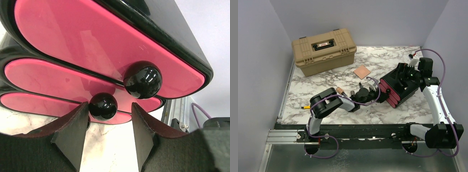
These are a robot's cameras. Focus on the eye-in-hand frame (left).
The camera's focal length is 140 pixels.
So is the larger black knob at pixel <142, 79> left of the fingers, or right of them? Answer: right
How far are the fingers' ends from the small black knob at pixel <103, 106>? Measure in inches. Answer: 0.4 in
